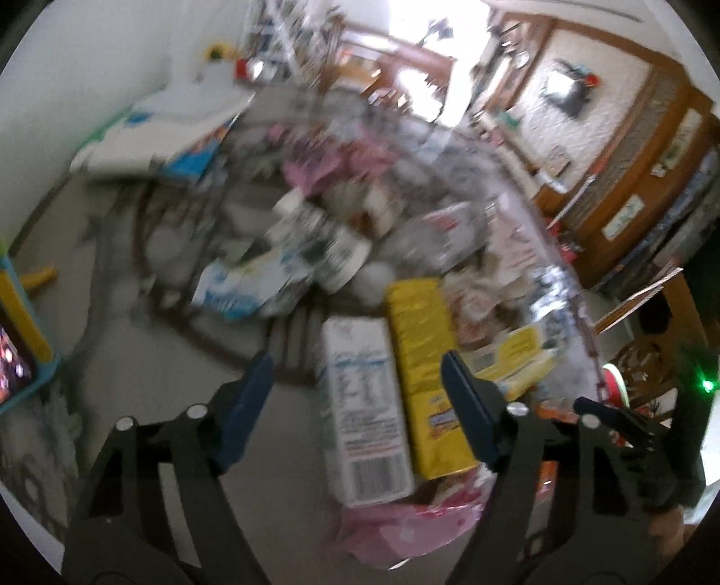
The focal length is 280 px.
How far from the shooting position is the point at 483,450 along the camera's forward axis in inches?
2.68

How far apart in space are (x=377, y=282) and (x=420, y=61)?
2.219 ft

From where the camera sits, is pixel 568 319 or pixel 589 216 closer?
pixel 568 319

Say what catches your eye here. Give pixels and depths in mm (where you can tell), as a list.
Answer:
- pink wrapper [405, 531]
- blue holder [18, 356]
- flattened white carton [365, 419]: 134 mm
- yellow snack pack [428, 378]: 154 mm

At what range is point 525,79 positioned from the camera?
2.54 metres

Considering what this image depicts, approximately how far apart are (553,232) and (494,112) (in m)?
2.50

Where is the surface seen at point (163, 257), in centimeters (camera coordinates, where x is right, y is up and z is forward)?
(-17.9, 2.3, 20.8)

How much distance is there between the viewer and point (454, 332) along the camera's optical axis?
180 millimetres

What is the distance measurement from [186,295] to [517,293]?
0.957 ft

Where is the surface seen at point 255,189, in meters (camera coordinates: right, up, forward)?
(-0.117, 0.106, 0.287)

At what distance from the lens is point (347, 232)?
0.22 metres

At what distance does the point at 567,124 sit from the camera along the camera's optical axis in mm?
2001

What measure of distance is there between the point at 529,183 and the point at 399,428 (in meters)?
2.87

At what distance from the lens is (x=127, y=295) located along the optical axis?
17.7cm

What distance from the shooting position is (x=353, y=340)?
0.16m

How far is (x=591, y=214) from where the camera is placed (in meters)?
1.74

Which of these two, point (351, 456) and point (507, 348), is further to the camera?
point (507, 348)
